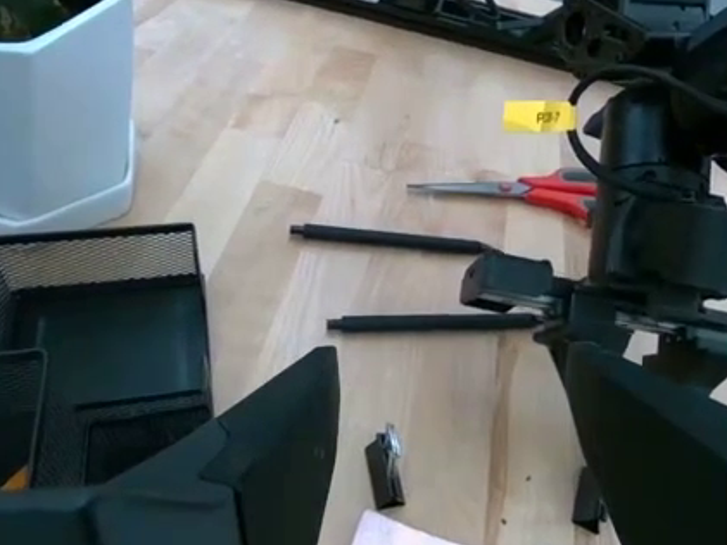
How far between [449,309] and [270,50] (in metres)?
0.324

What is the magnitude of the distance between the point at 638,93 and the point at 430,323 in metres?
0.174

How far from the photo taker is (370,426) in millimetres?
308

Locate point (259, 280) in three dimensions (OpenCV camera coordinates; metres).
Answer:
(-0.066, 0.005, 0.363)

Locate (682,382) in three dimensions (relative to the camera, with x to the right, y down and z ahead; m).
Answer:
(0.153, 0.053, 0.259)

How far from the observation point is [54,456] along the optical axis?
0.681 feet

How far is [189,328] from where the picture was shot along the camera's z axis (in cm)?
33.2

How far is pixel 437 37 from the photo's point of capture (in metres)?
0.597

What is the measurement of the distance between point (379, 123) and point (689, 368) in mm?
322

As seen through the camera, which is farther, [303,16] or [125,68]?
[303,16]

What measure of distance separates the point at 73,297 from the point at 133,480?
311 mm

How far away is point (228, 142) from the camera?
44.4cm

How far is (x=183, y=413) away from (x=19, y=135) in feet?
0.539

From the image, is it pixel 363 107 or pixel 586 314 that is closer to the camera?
pixel 586 314

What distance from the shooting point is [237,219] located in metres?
0.393

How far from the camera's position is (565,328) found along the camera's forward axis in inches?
10.11

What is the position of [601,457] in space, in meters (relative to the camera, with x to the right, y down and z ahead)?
(0.039, 0.031, 0.090)

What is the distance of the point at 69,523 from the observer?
36 millimetres

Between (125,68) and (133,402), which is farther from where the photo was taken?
(125,68)

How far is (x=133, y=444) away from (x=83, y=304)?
107mm

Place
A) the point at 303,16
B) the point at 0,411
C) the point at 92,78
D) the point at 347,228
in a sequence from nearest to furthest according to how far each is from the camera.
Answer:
the point at 0,411, the point at 92,78, the point at 347,228, the point at 303,16

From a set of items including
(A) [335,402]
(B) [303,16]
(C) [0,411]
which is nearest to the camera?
(A) [335,402]

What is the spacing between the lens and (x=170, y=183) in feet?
1.334
